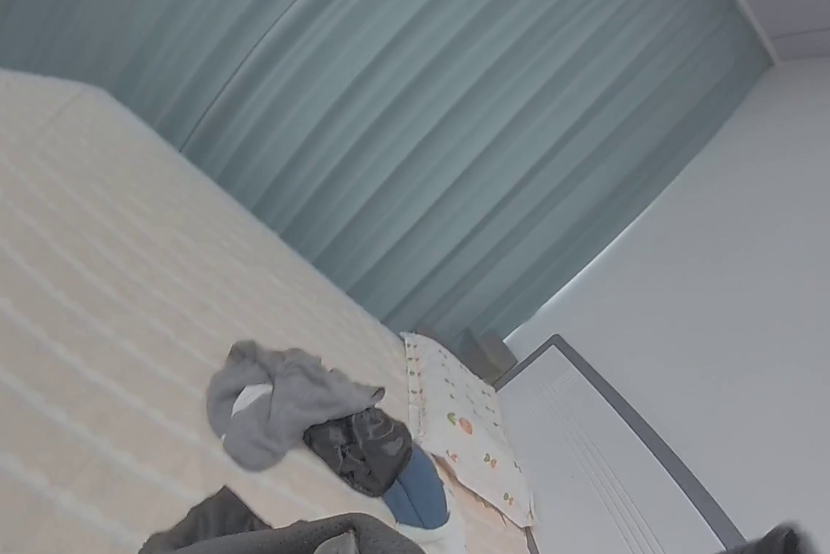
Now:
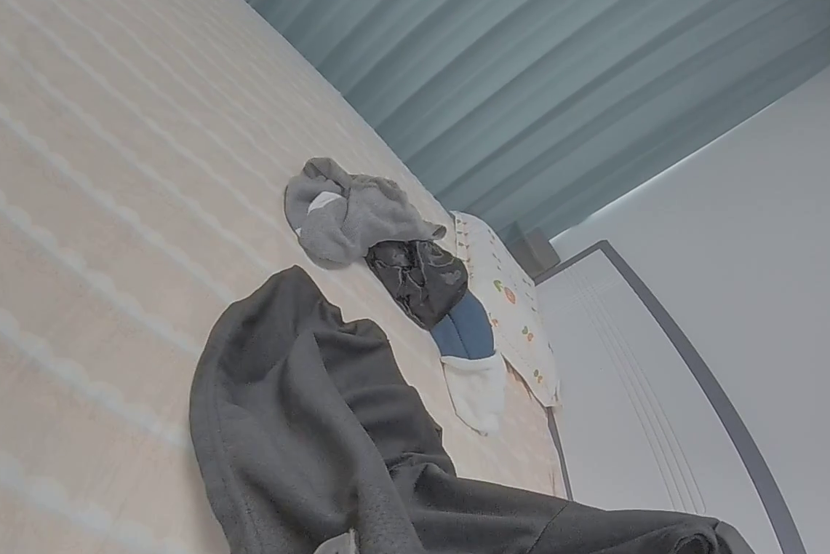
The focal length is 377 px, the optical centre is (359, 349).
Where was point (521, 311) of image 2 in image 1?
[480, 438]
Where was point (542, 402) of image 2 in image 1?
[517, 523]
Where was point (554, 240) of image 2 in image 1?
[508, 340]
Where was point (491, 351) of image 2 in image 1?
[444, 516]
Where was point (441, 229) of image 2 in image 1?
[378, 390]
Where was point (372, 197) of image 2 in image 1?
[295, 388]
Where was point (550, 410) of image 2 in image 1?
[527, 530]
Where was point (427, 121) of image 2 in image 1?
[367, 246]
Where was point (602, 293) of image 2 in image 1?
[563, 392]
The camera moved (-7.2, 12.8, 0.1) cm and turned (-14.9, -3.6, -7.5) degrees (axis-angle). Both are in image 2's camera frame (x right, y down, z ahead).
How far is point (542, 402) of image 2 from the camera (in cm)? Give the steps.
Match in image 1: (517, 523)
Lens distortion: too large to triangulate
Depth ≈ 97.4 cm
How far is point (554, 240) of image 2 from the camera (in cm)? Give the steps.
Match in image 1: (508, 340)
Lens distortion: too large to triangulate
Depth ≈ 161.6 cm
